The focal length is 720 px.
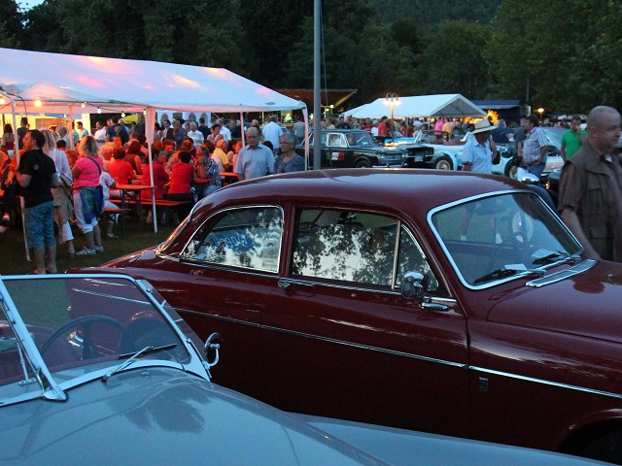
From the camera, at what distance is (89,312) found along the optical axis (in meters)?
3.04

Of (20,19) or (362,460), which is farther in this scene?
(20,19)

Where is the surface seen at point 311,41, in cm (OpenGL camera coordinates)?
(2, 1530, -5797)

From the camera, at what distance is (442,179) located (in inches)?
178

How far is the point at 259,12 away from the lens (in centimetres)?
6251

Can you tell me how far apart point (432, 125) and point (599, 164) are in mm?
48747

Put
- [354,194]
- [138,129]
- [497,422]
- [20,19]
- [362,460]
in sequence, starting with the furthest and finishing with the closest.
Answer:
[20,19] → [138,129] → [354,194] → [497,422] → [362,460]

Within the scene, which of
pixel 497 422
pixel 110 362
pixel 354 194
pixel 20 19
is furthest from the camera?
pixel 20 19

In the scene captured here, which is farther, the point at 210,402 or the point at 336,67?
the point at 336,67

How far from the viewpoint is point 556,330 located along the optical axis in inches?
135

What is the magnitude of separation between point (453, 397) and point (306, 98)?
39519 mm

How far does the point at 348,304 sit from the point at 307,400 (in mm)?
638

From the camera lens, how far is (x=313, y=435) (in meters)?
2.34

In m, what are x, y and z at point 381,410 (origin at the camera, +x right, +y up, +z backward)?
(0.38, -0.97, -3.89)

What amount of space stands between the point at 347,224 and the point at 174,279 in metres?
1.31

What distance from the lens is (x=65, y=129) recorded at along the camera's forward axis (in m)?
15.8

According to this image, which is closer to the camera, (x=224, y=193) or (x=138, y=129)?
(x=224, y=193)

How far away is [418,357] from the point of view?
3726 millimetres

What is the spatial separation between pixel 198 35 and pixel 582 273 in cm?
3872

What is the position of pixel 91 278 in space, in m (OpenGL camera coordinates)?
(-0.98, -0.20, -3.19)

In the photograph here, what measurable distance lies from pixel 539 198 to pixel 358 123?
44626 millimetres

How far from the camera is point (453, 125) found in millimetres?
39373

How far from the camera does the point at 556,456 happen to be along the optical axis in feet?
9.14
